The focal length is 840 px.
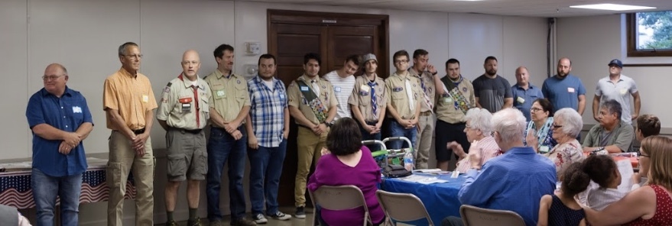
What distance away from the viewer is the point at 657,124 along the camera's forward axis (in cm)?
657

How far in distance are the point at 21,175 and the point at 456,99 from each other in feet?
17.4

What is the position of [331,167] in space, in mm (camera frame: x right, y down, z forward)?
(-32, 378, 5793)

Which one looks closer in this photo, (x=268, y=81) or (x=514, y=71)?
(x=268, y=81)

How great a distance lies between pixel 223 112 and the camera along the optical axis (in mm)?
8141

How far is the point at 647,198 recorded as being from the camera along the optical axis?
4.10 m

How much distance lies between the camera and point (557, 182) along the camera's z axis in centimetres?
578

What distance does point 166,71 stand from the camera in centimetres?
836

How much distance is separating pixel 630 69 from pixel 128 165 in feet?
23.2

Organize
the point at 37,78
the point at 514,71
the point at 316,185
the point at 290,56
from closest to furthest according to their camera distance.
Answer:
the point at 316,185
the point at 37,78
the point at 290,56
the point at 514,71

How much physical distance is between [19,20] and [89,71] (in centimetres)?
78

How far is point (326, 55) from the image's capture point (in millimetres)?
9617

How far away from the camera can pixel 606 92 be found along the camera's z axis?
10.8 m

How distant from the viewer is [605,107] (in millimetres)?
7375

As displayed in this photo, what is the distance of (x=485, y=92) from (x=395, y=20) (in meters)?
1.45

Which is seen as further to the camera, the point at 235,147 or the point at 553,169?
the point at 235,147

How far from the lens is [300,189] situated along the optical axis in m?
8.82

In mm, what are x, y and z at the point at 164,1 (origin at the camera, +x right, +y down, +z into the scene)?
(-1702, -1106, 8336)

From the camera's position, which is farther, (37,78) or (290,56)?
(290,56)

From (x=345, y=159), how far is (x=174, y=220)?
10.4 ft

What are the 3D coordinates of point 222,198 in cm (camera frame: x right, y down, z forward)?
(-121, 90, 890)

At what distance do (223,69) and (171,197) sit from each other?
1352 mm

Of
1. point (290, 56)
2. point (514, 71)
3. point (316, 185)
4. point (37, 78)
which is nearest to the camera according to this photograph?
point (316, 185)
